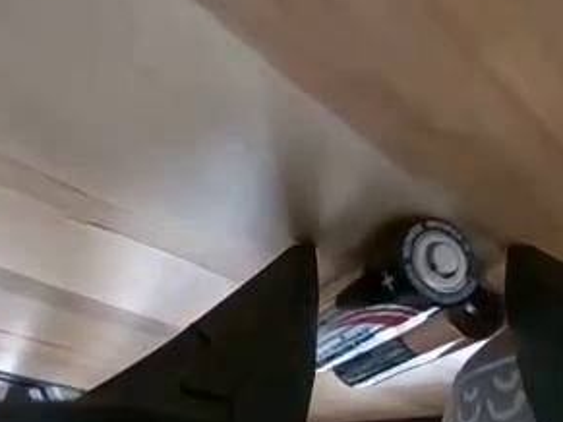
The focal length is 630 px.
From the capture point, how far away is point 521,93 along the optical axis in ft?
0.224

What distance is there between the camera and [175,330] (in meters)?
0.168

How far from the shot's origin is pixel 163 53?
0.069 m

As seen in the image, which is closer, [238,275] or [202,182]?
[202,182]

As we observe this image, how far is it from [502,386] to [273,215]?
48 mm

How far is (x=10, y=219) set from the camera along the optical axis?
0.372 feet

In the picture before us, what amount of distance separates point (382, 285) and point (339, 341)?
18 mm

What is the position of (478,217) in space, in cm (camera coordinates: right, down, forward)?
(3.1, 0.1, 9.7)

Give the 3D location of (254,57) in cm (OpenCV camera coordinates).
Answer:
(-0.3, -1.7, 6.8)

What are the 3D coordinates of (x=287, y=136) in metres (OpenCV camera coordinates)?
(0.001, -0.010, 0.081)

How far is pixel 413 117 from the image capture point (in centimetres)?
7.4

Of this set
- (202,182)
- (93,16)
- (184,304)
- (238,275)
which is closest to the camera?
(93,16)

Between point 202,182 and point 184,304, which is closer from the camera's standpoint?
point 202,182

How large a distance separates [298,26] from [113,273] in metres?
0.086

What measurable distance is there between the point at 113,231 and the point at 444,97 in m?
0.067

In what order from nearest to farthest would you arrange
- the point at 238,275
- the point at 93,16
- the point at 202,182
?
the point at 93,16 → the point at 202,182 → the point at 238,275

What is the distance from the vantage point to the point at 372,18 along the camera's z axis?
60 millimetres

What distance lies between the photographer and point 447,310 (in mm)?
101

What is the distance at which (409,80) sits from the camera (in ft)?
0.224

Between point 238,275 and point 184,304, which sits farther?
point 184,304

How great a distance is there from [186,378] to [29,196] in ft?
0.175

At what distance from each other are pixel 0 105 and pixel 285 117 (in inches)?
1.39

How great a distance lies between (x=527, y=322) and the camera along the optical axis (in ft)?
0.306
